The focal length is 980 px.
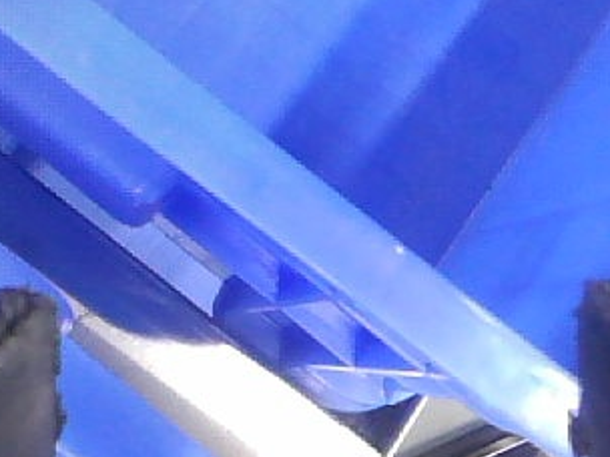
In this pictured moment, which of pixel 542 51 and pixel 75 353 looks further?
pixel 542 51

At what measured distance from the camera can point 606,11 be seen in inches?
15.85

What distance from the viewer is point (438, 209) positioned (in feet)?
1.220

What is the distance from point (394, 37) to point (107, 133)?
20.8 centimetres

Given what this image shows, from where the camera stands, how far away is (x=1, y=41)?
0.184m

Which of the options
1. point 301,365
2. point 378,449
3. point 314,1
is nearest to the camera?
point 301,365

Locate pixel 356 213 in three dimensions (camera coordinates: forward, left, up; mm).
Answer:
(192, -10, 3)

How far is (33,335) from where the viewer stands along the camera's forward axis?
0.106 meters

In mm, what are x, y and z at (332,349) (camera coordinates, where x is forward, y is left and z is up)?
(267, -7, -32)

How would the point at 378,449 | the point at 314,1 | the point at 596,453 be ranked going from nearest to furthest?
1. the point at 596,453
2. the point at 378,449
3. the point at 314,1

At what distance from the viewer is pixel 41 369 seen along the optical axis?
0.109 meters

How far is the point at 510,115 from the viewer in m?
0.385

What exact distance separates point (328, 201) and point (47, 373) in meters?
0.088

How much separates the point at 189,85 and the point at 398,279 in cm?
5.5

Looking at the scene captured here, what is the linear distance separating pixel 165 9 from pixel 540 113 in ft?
0.500

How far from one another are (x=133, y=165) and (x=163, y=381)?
0.490ft

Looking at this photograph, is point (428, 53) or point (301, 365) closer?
point (301, 365)

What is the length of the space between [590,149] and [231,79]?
0.130m

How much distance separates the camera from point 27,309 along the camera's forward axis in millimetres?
107

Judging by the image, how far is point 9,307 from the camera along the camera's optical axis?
0.105 m

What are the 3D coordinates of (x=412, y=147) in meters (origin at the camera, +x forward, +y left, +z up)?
(0.373, -0.041, 0.031)

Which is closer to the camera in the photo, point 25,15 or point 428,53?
point 25,15

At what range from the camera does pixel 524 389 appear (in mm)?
195
